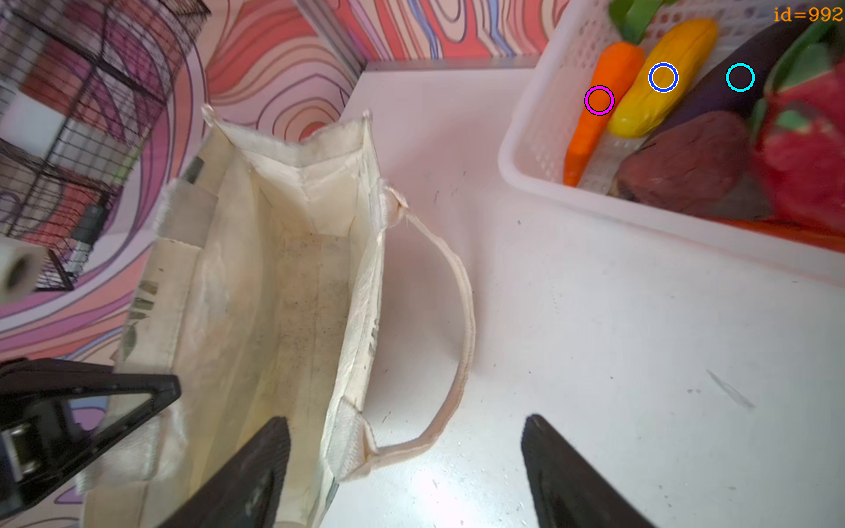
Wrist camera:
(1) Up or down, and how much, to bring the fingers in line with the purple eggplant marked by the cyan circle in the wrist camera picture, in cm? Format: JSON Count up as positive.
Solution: {"up_cm": 10.6}
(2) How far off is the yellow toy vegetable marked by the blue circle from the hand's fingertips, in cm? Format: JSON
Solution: {"estimate_cm": 37.0}
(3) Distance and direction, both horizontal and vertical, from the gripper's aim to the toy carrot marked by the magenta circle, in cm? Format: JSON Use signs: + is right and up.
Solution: {"right_cm": 20.2, "up_cm": 9.1}
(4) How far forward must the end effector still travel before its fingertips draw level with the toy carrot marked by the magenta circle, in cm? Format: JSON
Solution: {"estimate_cm": 27.5}
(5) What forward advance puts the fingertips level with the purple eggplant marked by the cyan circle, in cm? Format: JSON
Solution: {"estimate_cm": 22.0}
